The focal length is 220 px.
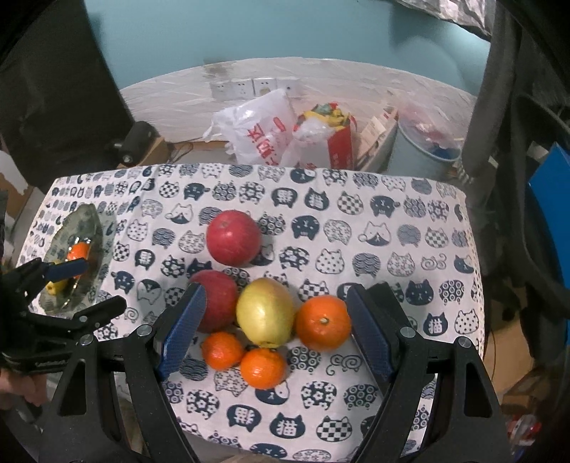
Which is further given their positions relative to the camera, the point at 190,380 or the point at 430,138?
the point at 430,138

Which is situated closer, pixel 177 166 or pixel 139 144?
pixel 177 166

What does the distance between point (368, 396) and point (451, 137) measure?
0.656 meters

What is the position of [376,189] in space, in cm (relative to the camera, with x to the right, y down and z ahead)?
(15.3, -6.3, 30.6)

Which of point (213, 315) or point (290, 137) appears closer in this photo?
point (213, 315)

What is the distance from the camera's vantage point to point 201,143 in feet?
3.145

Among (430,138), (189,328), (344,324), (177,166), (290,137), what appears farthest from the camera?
(290,137)

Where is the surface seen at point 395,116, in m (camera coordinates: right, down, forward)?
(0.384, -0.362, 0.556)

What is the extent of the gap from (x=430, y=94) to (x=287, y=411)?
0.911 metres

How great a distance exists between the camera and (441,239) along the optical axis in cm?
26.4

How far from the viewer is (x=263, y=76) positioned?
63.1cm

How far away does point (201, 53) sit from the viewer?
0.562m

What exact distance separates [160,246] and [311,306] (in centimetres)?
24.0

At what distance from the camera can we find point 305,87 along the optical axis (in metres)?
0.644

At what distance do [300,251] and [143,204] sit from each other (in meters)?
0.276

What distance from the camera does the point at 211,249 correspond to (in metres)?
0.262

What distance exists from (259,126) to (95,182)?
0.526 metres

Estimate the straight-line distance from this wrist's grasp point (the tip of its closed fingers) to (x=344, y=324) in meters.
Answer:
0.117

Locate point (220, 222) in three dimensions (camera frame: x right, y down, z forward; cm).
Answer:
(-6.7, -1.1, 26.2)

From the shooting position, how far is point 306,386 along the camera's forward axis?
0.206 meters

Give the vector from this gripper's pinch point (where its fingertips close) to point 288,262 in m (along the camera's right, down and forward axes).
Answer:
(0.016, 0.006, 0.162)

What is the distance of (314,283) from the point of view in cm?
27.6

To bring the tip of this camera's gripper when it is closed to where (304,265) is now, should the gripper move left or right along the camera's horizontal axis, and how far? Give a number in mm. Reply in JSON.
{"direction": "right", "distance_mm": 37}

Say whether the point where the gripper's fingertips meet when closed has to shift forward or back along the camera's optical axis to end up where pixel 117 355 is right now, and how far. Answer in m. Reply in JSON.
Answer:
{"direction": "back", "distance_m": 0.071}

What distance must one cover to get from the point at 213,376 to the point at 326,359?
5.41 inches

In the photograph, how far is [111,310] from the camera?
0.443ft

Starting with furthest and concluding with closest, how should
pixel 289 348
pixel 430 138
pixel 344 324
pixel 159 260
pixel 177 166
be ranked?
1. pixel 430 138
2. pixel 177 166
3. pixel 159 260
4. pixel 289 348
5. pixel 344 324
